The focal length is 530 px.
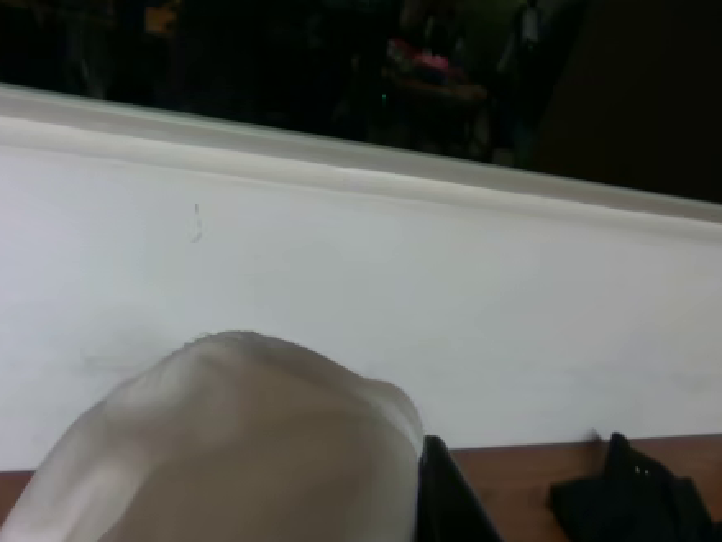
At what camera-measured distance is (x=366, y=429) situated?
85mm

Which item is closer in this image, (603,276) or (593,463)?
(603,276)

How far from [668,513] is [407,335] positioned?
42.0cm

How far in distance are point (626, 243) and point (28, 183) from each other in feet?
1.825

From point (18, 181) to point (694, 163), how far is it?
2.870ft

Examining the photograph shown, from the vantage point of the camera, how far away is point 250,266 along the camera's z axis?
0.483 m

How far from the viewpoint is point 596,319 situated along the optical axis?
62.2cm

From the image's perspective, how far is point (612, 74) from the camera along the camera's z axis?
79.7 cm

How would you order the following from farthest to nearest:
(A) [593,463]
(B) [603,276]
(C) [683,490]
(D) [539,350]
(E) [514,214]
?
(A) [593,463], (C) [683,490], (D) [539,350], (B) [603,276], (E) [514,214]

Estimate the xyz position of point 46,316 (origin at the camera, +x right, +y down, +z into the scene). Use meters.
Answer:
(-0.265, 0.038, 0.469)

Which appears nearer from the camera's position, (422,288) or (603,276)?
(422,288)

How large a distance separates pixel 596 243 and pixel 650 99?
38.3cm

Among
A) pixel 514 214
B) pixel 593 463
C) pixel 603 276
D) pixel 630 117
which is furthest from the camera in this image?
pixel 630 117

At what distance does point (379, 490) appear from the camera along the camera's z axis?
0.239 ft

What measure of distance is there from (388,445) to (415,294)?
0.462 m

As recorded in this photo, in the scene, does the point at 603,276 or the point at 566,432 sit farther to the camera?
the point at 566,432

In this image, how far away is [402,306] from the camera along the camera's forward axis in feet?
1.793

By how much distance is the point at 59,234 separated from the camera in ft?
1.417

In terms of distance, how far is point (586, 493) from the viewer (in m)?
0.652

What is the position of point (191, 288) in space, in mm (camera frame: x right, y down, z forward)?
(-149, 15, 484)

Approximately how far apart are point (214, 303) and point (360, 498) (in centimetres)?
44.7

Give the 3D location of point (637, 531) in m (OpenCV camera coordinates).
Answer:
(0.332, 0.313, 0.609)

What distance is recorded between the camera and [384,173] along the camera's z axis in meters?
0.467
